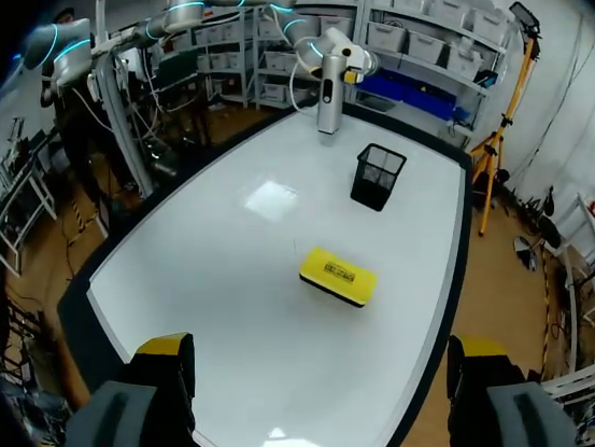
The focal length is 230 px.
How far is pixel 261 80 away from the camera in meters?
2.341

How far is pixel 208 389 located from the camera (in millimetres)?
227

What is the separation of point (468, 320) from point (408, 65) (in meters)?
2.259

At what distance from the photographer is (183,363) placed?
0.069 m

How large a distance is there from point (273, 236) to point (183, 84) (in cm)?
172.9

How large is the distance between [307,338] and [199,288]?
0.182 meters

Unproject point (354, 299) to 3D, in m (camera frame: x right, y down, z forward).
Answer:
(0.077, 0.104, 0.291)

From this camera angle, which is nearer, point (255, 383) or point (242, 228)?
point (255, 383)

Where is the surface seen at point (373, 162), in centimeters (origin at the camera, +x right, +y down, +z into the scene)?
(15.0, -12.5, 42.4)

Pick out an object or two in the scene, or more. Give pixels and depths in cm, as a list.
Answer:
- holder [378,176]: 37.4 cm
- eraser [337,275]: 31.2 cm
- distant probe [328,103]: 43.7 cm

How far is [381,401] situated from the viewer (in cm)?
21.3

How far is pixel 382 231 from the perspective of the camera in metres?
0.395

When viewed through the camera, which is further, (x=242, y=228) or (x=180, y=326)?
(x=242, y=228)

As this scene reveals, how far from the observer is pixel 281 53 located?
1.883 metres

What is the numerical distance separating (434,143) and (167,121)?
2.872 meters

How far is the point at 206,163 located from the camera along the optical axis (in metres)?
0.535

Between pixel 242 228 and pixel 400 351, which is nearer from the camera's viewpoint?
pixel 400 351

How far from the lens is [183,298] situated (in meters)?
0.312
